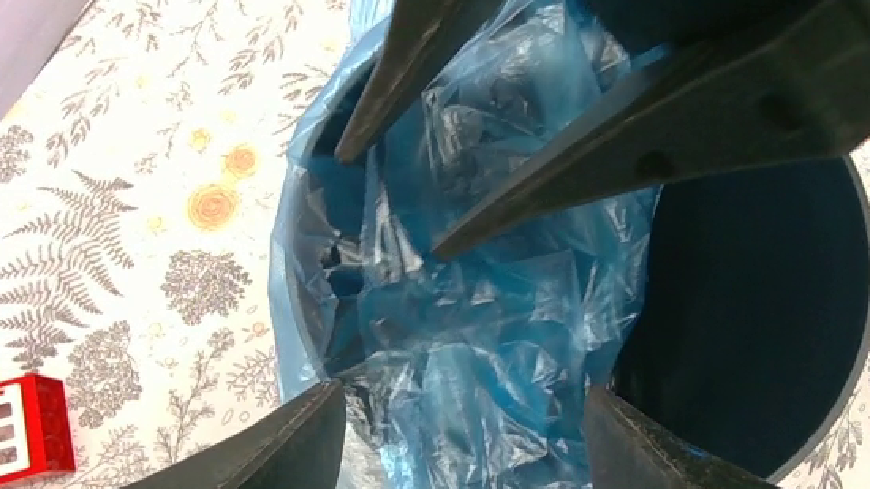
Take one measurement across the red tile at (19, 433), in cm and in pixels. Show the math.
Real size ≈ 6.2 cm
Edges: (12, 379), (26, 476)
Apparent size = √((26 - 12)² + (476 - 379)²) = 98 px
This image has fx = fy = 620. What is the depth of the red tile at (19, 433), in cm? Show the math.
Depth = focal length · real size / apparent size = 620 · 6.2 / 98 = 39.2 cm
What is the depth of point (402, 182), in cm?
19.2
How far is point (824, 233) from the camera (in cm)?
21.8
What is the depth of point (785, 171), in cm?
23.2
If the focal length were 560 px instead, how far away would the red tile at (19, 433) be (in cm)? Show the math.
Depth = focal length · real size / apparent size = 560 · 6.2 / 98 = 35.4 cm
